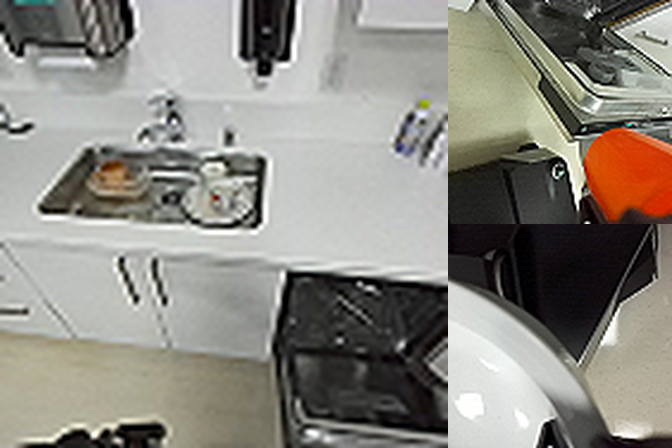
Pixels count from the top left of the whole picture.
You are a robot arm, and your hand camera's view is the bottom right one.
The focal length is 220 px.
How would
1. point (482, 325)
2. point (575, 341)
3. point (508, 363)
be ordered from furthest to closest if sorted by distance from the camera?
point (575, 341) > point (508, 363) > point (482, 325)

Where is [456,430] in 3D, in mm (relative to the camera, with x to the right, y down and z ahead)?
(-75, 69, 150)

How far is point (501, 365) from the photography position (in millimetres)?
136

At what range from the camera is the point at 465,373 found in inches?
5.58

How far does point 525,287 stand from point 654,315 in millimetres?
440

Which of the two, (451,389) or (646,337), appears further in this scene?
(646,337)

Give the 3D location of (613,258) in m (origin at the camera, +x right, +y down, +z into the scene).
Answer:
(0.087, -0.127, 0.363)

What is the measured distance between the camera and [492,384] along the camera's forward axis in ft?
0.464

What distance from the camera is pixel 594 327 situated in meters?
0.371

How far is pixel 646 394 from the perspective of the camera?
2.343 feet

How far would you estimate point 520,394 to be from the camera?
0.137 metres

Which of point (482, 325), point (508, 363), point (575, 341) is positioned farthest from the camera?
point (575, 341)

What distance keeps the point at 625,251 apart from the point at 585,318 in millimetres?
124

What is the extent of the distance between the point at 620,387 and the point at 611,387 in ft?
0.097

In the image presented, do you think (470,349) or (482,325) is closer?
(482,325)

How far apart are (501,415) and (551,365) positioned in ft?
0.231

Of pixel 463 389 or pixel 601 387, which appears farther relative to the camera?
pixel 601 387

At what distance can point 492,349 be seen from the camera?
0.435 ft

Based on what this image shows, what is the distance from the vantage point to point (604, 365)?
72.4cm

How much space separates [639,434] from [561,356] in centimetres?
76.5

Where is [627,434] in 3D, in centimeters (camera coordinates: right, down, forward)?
(22.7, 33.5, 75.4)

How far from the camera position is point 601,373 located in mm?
730

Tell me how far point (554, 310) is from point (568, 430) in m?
0.290
